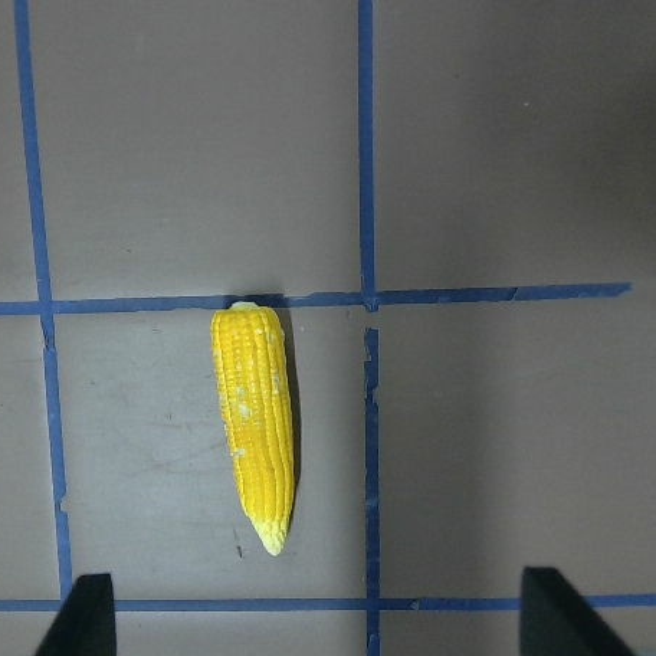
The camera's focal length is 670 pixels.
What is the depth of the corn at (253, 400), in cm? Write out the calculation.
Actual size ≈ 18.1 cm
Endpoints: (244, 303), (268, 551)
Size in pixels = √((268 − 244)² + (551 − 303)²) = 249 px
Distance = focal length × actual size / size in pixels = 670 × 18.1 / 249 = 48.7 cm
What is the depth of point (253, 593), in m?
0.526
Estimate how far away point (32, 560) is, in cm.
53.0
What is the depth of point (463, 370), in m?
0.491
